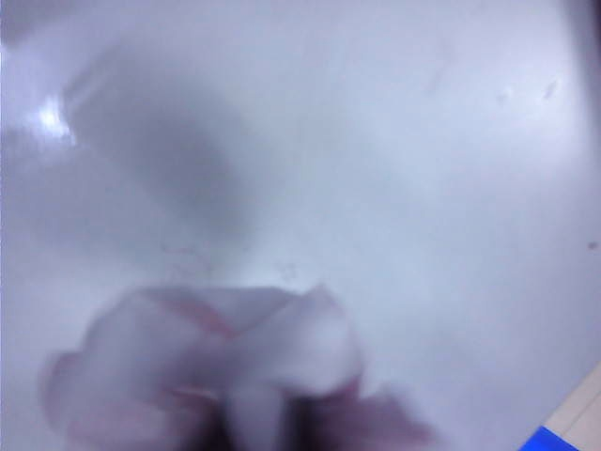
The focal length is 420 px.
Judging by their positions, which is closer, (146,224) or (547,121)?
(146,224)

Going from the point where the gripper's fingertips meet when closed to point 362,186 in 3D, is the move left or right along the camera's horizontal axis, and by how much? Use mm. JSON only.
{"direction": "right", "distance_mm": 29}

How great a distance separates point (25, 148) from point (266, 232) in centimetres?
7.3

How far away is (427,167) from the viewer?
16.1 cm

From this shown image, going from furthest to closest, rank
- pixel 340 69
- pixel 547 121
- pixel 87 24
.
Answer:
pixel 547 121, pixel 340 69, pixel 87 24

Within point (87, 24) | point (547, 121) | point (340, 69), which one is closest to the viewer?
point (87, 24)

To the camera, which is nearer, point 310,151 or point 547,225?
point 310,151

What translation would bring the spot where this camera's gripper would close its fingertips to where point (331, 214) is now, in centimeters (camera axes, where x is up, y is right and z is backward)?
(4.2, 1.7, -5.9)

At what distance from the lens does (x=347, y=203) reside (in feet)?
0.507

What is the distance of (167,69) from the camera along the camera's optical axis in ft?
0.403

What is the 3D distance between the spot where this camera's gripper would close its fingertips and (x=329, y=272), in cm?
7.1

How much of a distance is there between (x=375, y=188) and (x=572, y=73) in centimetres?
9.5

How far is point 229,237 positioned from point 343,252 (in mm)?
43

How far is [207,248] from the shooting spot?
0.142m

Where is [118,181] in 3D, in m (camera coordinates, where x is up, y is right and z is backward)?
(0.013, -0.056, -0.127)

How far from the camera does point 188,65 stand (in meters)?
0.124

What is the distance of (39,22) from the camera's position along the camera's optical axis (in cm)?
10.9

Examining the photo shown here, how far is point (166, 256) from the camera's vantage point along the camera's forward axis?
13.8 centimetres

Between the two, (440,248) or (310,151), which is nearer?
(310,151)

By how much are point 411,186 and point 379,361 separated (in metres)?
0.076

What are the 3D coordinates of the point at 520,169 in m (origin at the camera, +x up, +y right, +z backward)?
(0.024, 0.087, -0.176)

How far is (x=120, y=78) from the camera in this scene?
0.393 feet

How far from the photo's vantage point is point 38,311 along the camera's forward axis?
0.428 feet

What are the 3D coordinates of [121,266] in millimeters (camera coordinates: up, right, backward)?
(-12, -59, -135)

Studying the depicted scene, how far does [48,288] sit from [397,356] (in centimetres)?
13.5

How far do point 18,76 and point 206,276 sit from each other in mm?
77
